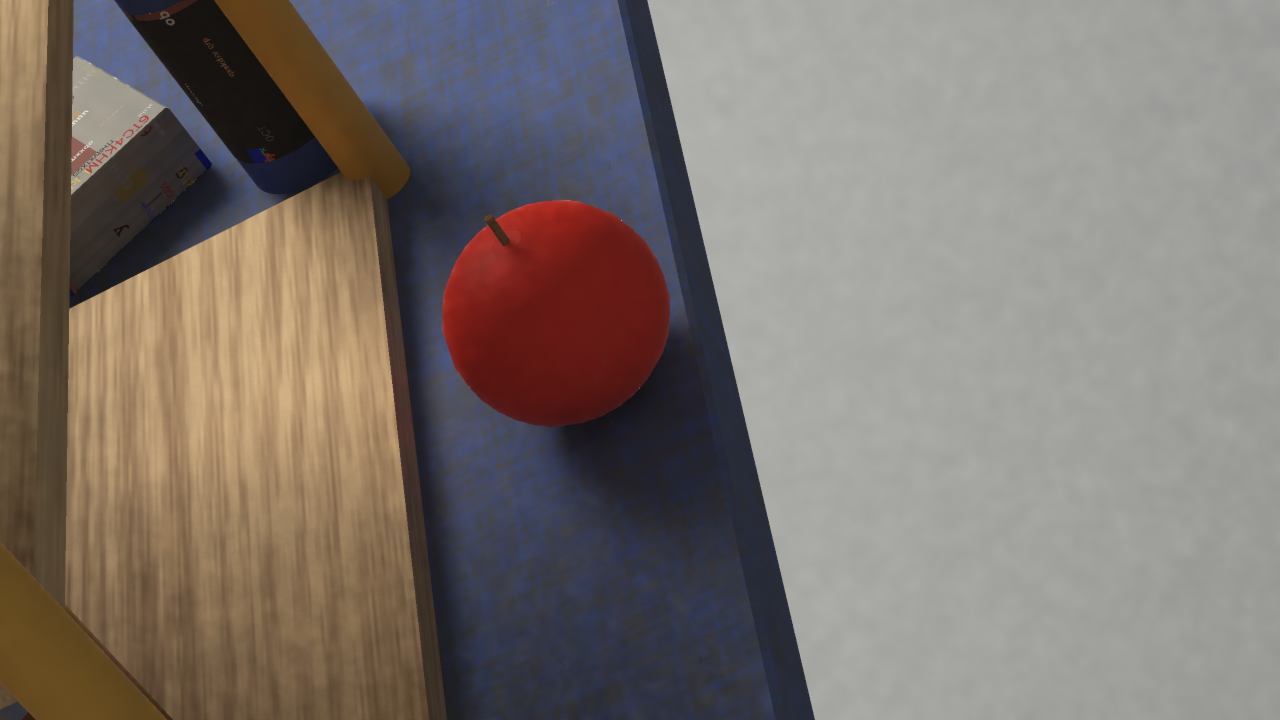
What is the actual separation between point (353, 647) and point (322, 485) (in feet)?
0.231

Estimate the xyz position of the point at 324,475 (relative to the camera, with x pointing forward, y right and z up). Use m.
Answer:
(0.913, -0.092, -0.034)

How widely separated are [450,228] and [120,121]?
148 mm

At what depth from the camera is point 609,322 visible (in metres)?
0.854

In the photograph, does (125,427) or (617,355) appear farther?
(125,427)

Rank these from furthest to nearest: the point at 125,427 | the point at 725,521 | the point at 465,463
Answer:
the point at 125,427, the point at 465,463, the point at 725,521

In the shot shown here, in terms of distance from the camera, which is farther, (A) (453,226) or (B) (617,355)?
(A) (453,226)

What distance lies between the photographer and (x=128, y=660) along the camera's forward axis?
897 millimetres

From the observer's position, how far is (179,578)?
2.992 feet

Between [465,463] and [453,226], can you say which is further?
[453,226]

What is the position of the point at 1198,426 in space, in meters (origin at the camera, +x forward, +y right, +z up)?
(2.065, 0.368, -0.044)

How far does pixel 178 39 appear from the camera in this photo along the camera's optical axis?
0.999 m

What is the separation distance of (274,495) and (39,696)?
0.305m

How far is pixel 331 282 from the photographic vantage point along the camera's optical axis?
97.7 centimetres

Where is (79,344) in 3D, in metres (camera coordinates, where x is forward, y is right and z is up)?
(1.020, -0.182, 0.005)

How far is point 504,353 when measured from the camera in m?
0.856

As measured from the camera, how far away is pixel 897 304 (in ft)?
7.501

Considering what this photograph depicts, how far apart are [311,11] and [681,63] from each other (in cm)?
151.4

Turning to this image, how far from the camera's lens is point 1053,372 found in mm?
2163

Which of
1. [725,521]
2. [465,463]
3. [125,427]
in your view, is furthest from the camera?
[125,427]

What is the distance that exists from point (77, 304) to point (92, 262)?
0.016 meters

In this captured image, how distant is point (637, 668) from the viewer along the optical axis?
0.815 meters

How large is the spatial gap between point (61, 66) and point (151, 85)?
354mm
